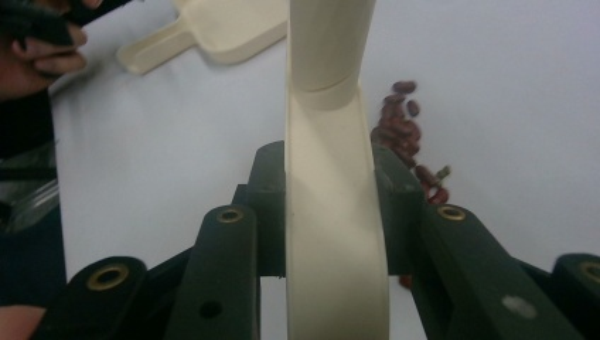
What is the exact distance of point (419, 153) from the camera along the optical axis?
0.668 feet

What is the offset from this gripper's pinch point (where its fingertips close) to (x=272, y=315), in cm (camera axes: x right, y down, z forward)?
(-2.4, 7.6, 6.1)

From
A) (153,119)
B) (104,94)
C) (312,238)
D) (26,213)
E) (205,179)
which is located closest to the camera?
(312,238)

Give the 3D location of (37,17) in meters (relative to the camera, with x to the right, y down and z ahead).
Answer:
(-0.181, -0.105, 0.211)

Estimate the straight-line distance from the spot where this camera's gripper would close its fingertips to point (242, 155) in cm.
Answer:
13.9

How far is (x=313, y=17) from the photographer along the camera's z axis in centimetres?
7.4

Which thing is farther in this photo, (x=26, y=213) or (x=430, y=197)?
(x=26, y=213)

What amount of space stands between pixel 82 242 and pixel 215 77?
18.0 centimetres

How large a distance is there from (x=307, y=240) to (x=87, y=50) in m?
0.45

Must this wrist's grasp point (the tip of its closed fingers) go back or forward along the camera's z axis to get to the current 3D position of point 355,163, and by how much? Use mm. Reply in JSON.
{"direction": "back", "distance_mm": 24}

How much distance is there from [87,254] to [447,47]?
1.055 feet

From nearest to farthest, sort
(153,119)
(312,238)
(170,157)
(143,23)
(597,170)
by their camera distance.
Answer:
1. (312,238)
2. (597,170)
3. (170,157)
4. (153,119)
5. (143,23)

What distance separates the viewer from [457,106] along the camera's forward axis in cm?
21.6

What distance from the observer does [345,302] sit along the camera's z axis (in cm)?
7.2

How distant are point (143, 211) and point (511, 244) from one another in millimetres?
243

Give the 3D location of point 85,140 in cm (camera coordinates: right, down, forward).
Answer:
(-20.6, -2.8, 29.5)

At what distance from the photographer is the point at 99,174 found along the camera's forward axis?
266 mm

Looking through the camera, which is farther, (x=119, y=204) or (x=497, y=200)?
(x=119, y=204)

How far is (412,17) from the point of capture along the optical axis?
27.6 centimetres

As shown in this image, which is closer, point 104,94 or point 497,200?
point 497,200

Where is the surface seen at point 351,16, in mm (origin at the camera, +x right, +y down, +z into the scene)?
(12, -36, 73)

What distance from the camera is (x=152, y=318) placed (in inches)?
2.42

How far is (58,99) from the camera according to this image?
0.34 m

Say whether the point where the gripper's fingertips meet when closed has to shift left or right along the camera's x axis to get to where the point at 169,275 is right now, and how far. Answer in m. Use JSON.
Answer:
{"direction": "left", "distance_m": 0.037}

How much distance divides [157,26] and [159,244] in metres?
0.29

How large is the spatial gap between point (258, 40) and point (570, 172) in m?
0.26

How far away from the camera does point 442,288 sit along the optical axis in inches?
2.56
